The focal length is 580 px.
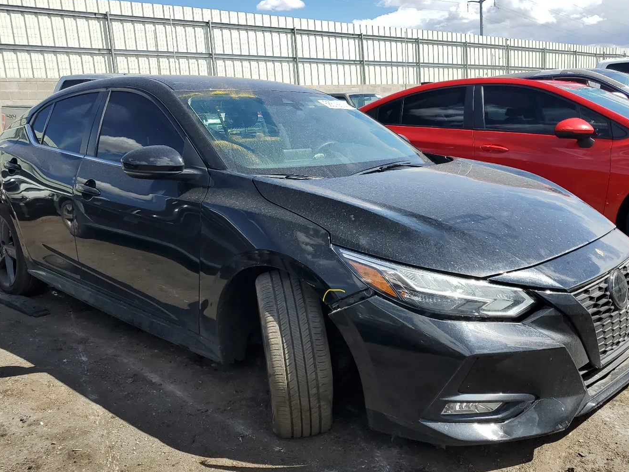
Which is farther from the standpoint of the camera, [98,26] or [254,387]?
[98,26]

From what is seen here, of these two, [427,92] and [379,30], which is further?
[379,30]

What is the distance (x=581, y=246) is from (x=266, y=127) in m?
1.64

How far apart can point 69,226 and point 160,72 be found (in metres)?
16.9

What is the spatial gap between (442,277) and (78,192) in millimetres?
2285

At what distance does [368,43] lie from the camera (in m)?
25.2

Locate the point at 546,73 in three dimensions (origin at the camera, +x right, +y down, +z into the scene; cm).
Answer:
(293, -206, 737)

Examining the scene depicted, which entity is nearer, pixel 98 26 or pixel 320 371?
pixel 320 371

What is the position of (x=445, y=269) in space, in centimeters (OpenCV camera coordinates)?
(47, 12, 208)

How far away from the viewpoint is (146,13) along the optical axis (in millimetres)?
19103

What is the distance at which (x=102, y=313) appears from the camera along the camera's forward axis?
4137 mm

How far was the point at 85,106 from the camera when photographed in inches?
145

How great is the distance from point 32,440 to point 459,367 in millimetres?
1883

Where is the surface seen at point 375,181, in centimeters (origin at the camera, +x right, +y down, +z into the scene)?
(29, -26, 275)

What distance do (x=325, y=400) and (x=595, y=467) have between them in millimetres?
1075

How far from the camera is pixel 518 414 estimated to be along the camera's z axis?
2058 mm

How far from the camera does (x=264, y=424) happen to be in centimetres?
263

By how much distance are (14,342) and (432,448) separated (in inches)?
105

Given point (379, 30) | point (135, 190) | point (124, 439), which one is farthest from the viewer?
point (379, 30)

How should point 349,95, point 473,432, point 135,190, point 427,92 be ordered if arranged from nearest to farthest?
point 473,432 < point 135,190 < point 427,92 < point 349,95

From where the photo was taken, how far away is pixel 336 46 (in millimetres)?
24132

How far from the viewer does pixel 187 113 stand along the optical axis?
2.95 m

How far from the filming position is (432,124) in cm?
607
